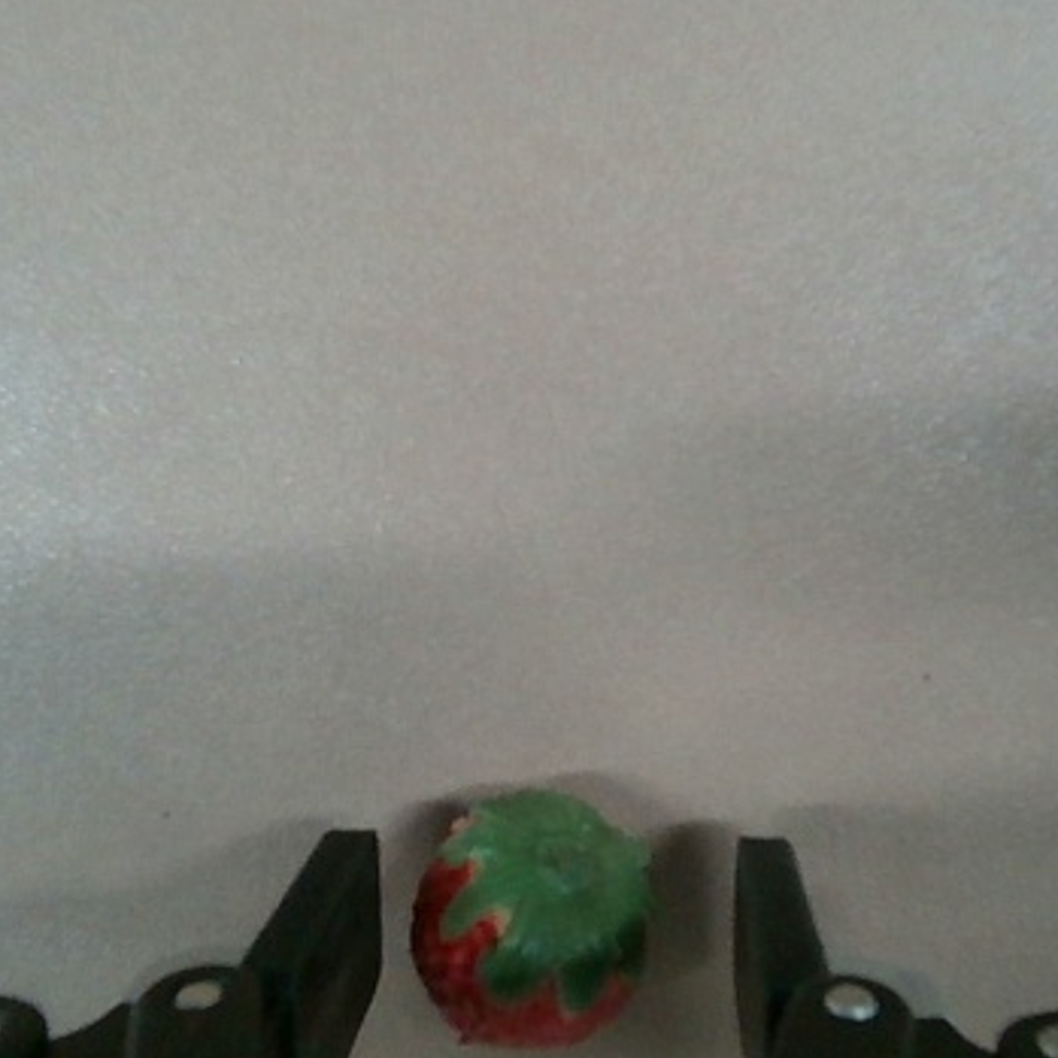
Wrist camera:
What's the strawberry at (532,920)'s width? -> Around 0.028 meters across.
